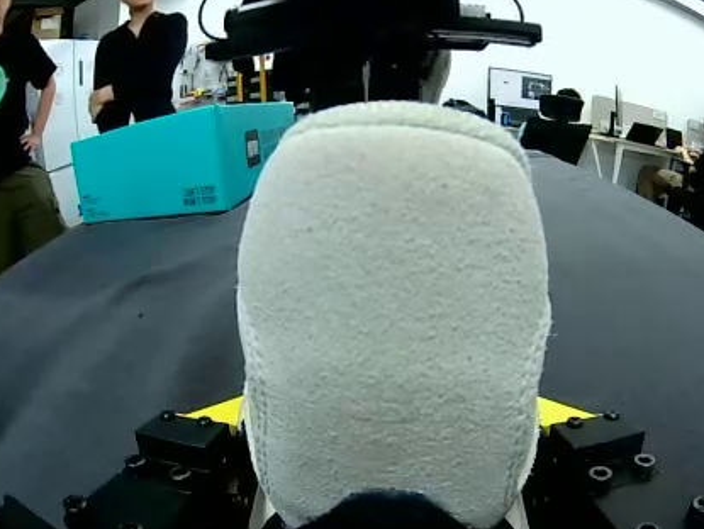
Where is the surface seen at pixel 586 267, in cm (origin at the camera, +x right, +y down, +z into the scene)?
(19.4, 0.3, 25.3)

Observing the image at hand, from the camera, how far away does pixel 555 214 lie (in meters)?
0.377

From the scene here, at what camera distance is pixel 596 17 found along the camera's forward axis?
2180mm

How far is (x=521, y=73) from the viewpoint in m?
2.535

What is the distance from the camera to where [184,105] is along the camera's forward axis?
10.107ft

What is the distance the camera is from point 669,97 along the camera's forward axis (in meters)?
2.269

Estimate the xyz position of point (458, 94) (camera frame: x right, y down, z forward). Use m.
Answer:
(0.897, -1.486, 2.763)

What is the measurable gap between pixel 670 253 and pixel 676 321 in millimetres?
149

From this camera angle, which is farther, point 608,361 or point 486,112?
point 486,112

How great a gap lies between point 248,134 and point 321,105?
0.414 metres

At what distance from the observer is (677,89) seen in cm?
219.5

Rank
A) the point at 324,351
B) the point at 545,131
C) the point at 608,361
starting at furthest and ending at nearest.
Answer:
1. the point at 545,131
2. the point at 608,361
3. the point at 324,351

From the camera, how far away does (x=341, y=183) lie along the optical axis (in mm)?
53

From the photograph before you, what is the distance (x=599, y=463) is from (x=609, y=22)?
155.43 inches

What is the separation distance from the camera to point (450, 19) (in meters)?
0.105

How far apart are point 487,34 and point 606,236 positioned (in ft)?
1.000

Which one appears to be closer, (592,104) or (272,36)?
(272,36)

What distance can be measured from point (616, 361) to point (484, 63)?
3.205 meters

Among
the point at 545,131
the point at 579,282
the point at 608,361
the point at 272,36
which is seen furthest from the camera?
the point at 545,131

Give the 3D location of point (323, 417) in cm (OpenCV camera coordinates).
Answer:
(-0.5, 2.4, 5.2)

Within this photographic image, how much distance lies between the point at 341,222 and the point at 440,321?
0.020 meters

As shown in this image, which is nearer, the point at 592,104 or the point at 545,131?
the point at 545,131

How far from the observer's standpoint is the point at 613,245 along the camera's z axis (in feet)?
0.946
